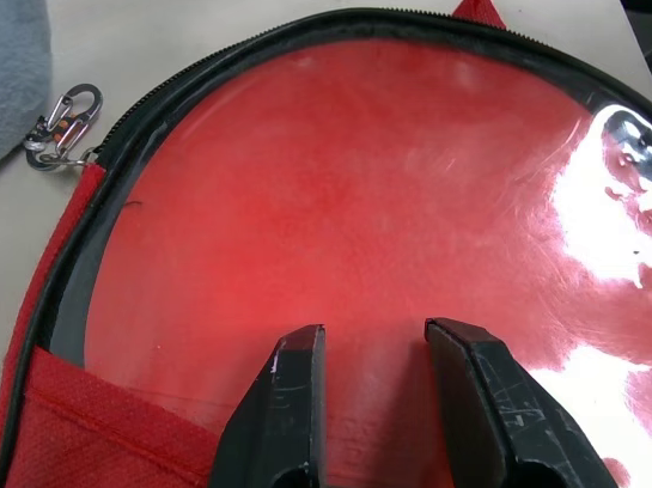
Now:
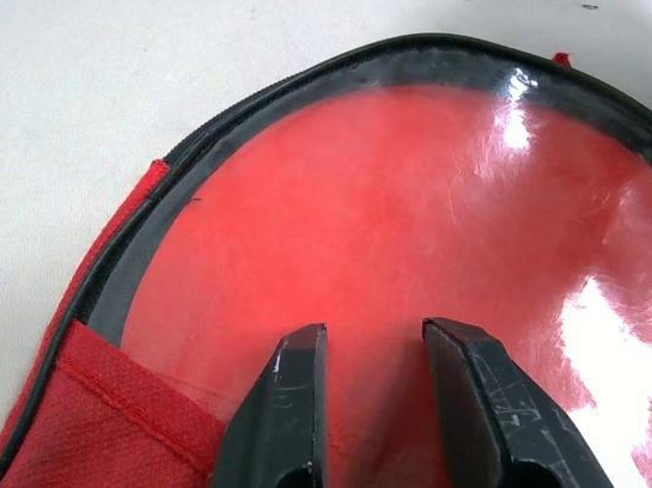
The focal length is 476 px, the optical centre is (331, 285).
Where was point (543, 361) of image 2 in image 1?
[503, 313]
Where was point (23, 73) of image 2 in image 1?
out of view
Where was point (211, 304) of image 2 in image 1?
[169, 309]
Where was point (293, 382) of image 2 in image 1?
on the gripper
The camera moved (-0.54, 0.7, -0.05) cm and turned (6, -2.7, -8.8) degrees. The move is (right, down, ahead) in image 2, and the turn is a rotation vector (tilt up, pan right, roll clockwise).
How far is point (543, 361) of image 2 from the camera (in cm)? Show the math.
In image 1: (503, 313)
Lens distortion: small
Corrected for the turn = (503, 313) rotated by (-6, 2.7, 8.8) degrees = (521, 393)
Disparity in y = 393 - 361 = 32 px
Pixels from centre = 393 - 285 = 108 px
Depth = (focal length * move down - pixels from centre * move ahead) / disparity = (476 * 0.7 - 108 * (-0.05)) / 32 = (333.2 - (-5.4)) / 32 = 338.6 / 32 = 10.6 cm
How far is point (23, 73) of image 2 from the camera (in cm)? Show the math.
In image 1: out of view, so can't triangulate
Estimated depth ≈ 15.5 cm
